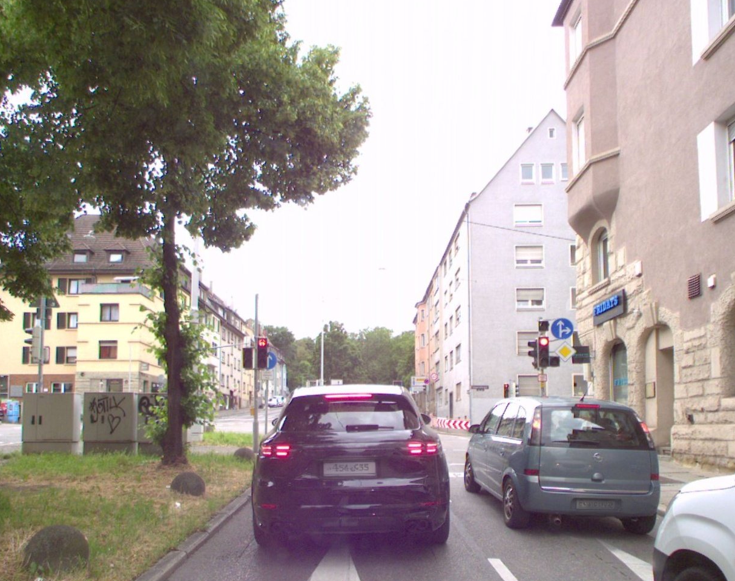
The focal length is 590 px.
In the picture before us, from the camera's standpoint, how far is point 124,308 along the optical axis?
47.3 metres

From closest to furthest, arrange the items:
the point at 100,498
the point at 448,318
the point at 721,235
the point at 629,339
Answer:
the point at 100,498 < the point at 721,235 < the point at 629,339 < the point at 448,318

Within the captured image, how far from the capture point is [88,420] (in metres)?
12.4

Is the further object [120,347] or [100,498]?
[120,347]

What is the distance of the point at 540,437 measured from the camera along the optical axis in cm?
650

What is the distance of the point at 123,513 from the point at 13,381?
51.5 metres

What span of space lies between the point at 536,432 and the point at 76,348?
156 ft

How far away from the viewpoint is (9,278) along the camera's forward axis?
33.7 ft

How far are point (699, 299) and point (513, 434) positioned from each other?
23.8 ft

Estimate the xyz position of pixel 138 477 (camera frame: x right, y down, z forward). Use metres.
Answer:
(-3.50, 2.80, 8.48)

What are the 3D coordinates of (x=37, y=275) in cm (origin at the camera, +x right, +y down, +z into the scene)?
(-571, -22, 1014)

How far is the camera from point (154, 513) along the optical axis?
19.4 feet

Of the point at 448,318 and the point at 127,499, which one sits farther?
the point at 448,318

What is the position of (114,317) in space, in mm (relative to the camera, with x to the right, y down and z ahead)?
(-20438, 2330, 47034)

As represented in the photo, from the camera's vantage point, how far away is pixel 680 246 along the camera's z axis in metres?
13.1

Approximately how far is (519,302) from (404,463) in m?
33.6

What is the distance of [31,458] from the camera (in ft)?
33.2

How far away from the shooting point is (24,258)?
10.5 m

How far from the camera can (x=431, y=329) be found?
5498cm

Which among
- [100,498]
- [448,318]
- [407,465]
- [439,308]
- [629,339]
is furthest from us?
[439,308]

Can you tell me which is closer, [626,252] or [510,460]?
[510,460]

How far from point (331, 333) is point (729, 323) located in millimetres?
52894

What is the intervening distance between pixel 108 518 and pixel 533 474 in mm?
4604
